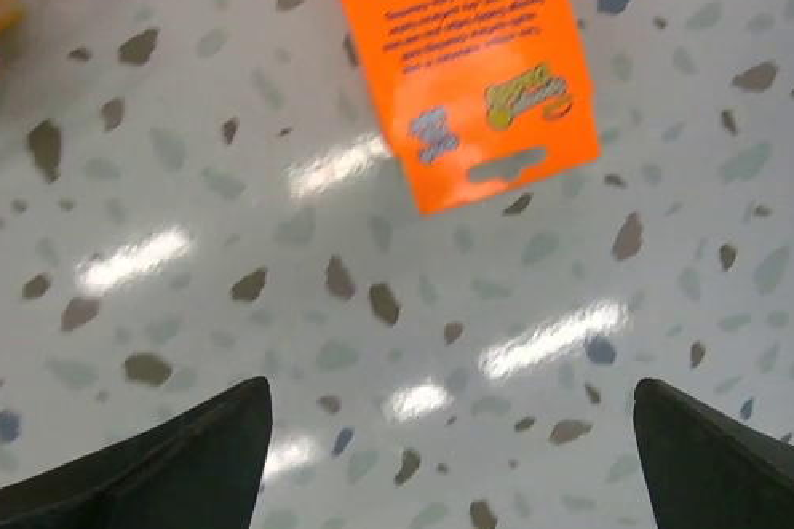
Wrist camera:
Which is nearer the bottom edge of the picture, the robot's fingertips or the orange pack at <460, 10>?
the robot's fingertips
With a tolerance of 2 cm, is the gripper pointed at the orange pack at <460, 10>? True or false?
false
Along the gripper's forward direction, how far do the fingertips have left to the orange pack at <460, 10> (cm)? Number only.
12.2
